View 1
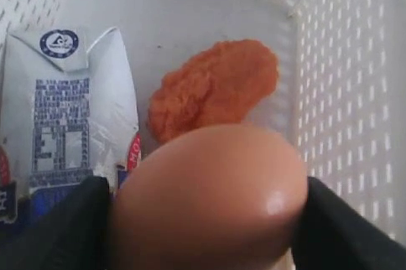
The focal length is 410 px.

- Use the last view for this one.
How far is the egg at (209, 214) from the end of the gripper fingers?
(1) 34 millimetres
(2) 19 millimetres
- 1
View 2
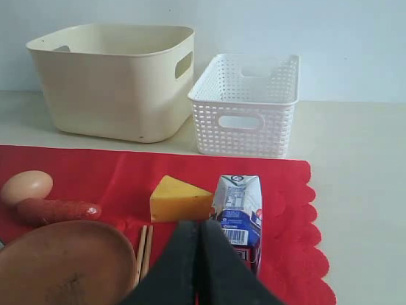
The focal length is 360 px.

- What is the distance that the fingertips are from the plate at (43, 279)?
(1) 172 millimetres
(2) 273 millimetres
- 2
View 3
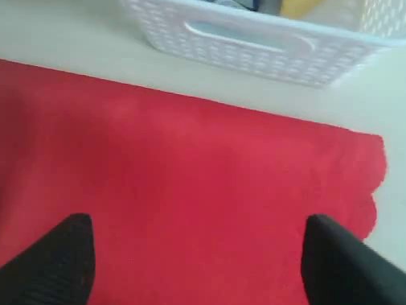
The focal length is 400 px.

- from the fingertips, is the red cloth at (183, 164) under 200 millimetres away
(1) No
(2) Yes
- 2
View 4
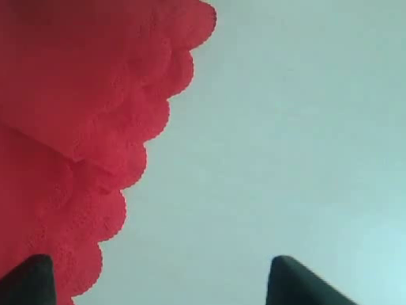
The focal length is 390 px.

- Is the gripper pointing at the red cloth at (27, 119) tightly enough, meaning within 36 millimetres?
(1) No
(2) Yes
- 1
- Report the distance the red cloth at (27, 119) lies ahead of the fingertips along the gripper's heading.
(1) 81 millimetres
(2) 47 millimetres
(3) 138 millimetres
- 3
